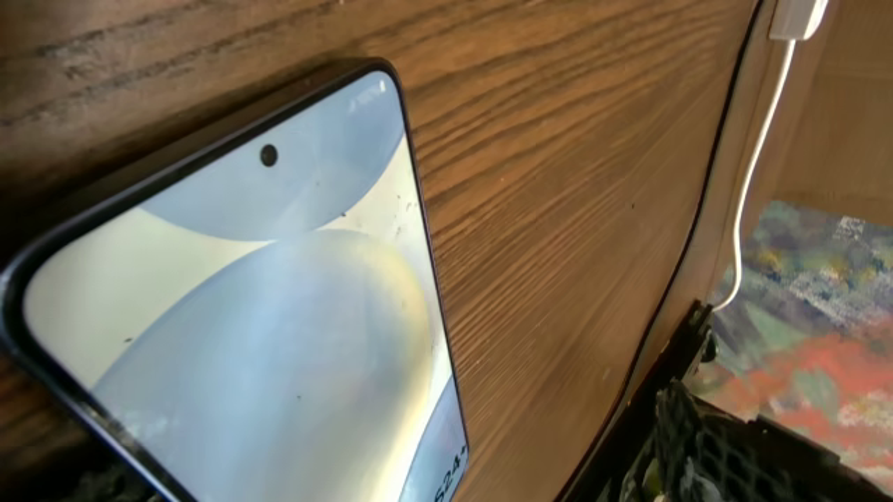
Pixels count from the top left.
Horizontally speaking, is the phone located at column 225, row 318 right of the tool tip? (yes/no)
no
